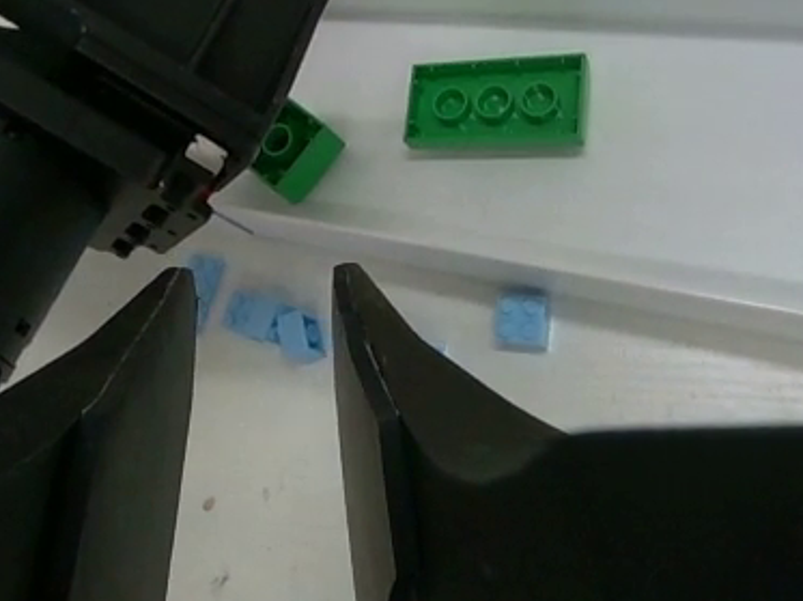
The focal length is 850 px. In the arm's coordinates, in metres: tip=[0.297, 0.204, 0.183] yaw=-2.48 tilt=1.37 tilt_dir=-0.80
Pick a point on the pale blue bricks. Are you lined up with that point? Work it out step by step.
Pale blue bricks: at (285, 328)
Going straight down, the gripper lands at: (512, 427)
Gap right in the picture: about -0.075 m
Gap up in the picture: about 0.041 m
Picture right, in the arm's axes = (cos(yaw), sin(yaw)) = (cos(-2.48), sin(-2.48)) = (-0.789, -0.614)
Picture up, in the arm's axes = (-sin(yaw), cos(yaw)) = (0.614, -0.789)
Move = gap right * picture right + gap up * picture up = -0.075 * (-0.789, -0.614) + 0.041 * (0.614, -0.789) = (0.084, 0.014) m
New position = tip + move = (0.297, 0.204) + (0.084, 0.014) = (0.381, 0.218) m
Distance to move = sqrt(0.084^2 + 0.014^2) = 0.085 m
Lined up (within 0.02 m)? 0.085 >= 0.02, so no
